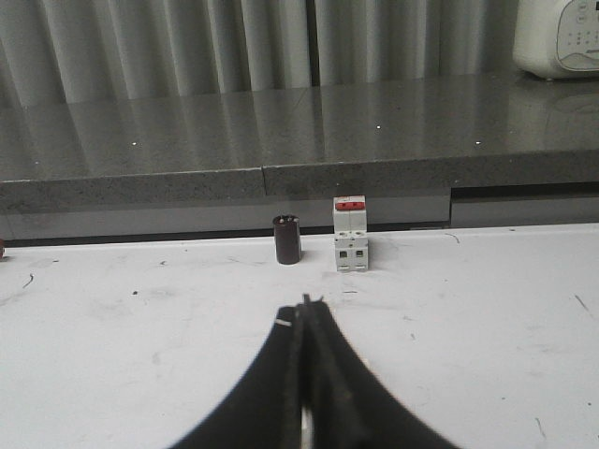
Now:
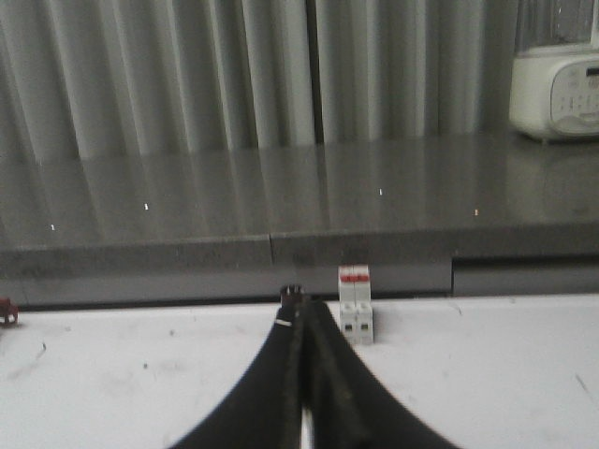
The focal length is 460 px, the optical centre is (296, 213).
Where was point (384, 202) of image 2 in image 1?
[381, 136]
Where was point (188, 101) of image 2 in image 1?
[178, 41]
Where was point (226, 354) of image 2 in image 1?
[218, 283]
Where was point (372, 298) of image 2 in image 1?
[368, 230]
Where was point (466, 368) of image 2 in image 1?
[463, 291]
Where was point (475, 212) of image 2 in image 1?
[477, 143]
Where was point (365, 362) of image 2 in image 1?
[359, 288]
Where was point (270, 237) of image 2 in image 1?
[262, 168]
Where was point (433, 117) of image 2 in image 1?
[434, 59]
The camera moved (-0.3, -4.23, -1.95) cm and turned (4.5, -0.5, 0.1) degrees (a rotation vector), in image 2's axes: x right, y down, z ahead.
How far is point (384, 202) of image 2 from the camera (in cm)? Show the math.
Same point in image 1: (381, 136)
Lens distortion: small
With the camera's turn undone = (381, 136) rotated by (-4.5, 0.5, -0.1) degrees = (384, 172)
Disparity in y = 172 - 202 = -30 px
Pixels from centre = 172 - 213 = -41 px
Depth = (focal length × move down - pixels from centre × move ahead) / disparity = (460 × (-4.23) - (-41) × (-1.95)) / (-30) = (-1945.8 - 79.95) / (-30) = -2025.75 / (-30) = 67.5 cm
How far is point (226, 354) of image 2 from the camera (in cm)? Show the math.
Same point in image 1: (218, 283)
Lens distortion: small
With the camera's turn undone = (218, 283) rotated by (-4.5, 0.5, -0.1) degrees = (221, 320)
Disparity in y = 320 - 354 = -34 px
Pixels from centre = 320 - 213 = 107 px
Depth = (focal length × move down - pixels from centre × move ahead) / disparity = (460 × (-4.23) - 107 × (-1.95)) / (-34) = (-1945.8 - (-208.65)) / (-34) = -1737.15 / (-34) = 51.1 cm
